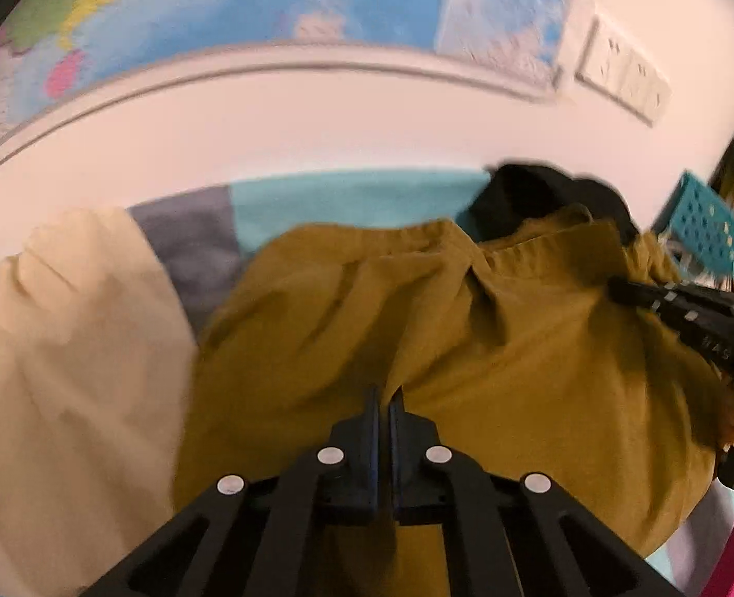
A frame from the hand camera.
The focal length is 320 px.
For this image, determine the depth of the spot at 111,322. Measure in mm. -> 117 mm.
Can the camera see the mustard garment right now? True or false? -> True.
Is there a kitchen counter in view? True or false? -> False.
